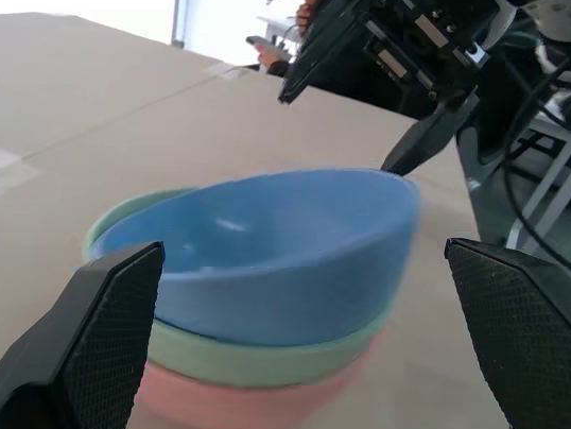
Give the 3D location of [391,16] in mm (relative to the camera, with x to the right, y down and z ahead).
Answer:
(57, -107, 226)

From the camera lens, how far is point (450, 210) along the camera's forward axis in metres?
0.438

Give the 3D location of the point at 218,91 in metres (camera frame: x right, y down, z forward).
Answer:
(-0.099, -0.180, 0.606)

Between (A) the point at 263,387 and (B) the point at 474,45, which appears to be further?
(B) the point at 474,45

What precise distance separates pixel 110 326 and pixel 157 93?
0.527 metres

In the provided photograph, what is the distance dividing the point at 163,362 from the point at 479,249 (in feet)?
0.367

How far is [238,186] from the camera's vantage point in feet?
0.701

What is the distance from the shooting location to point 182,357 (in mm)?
143

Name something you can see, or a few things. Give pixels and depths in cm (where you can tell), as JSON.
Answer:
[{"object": "green bowl", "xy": [246, 356], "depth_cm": 14.0}, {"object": "pink bowl", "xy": [236, 406]}]

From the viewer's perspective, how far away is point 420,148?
23.2 cm

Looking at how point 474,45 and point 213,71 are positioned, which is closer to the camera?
point 474,45

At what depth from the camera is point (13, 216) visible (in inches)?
10.69

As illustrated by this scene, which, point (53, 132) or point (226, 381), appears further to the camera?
point (53, 132)

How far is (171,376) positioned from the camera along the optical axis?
150 millimetres

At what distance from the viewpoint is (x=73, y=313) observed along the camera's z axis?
2.52 inches

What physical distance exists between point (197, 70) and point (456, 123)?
1.794 ft

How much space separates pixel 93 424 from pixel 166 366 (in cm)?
9.0

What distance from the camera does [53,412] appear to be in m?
0.055
